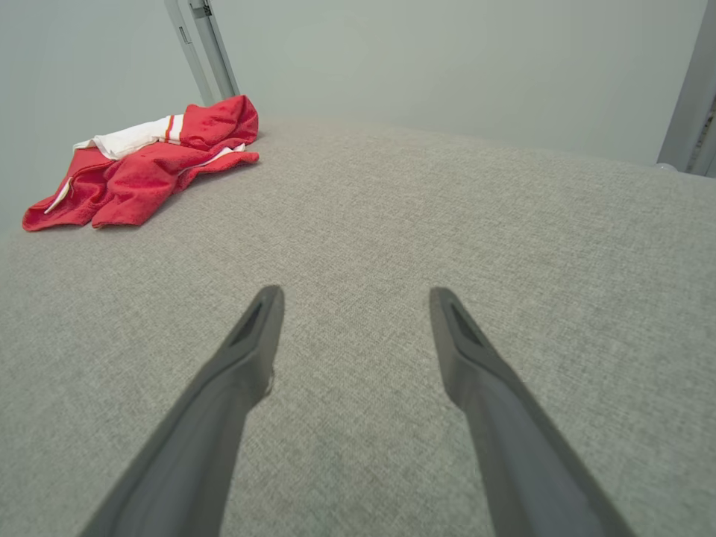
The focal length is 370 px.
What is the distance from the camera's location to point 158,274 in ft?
0.866

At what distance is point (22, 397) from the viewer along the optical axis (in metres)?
0.196

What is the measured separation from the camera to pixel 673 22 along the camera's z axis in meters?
0.397

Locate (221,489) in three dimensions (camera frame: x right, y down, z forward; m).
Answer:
(-0.025, 0.040, 0.065)

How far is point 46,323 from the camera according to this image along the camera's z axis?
0.799 ft

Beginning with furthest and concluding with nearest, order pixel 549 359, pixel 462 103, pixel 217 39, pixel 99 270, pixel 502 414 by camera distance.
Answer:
pixel 217 39 → pixel 462 103 → pixel 99 270 → pixel 549 359 → pixel 502 414

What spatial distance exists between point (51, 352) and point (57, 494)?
0.103 m

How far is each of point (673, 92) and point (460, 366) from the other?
54.7 centimetres

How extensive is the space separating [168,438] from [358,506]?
0.090 meters

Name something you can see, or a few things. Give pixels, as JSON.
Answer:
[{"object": "garment", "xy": [150, 168]}]

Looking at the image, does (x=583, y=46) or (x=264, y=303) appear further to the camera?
(x=583, y=46)

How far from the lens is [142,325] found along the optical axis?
0.222m

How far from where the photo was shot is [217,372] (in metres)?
0.076

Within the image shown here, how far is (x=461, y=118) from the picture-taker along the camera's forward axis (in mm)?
612

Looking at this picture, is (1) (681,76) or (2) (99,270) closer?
(2) (99,270)

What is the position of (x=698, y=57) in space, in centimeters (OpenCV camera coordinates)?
(38.0, -23.6, 40.3)

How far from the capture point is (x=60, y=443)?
6.68 inches

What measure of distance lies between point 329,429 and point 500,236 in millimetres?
154
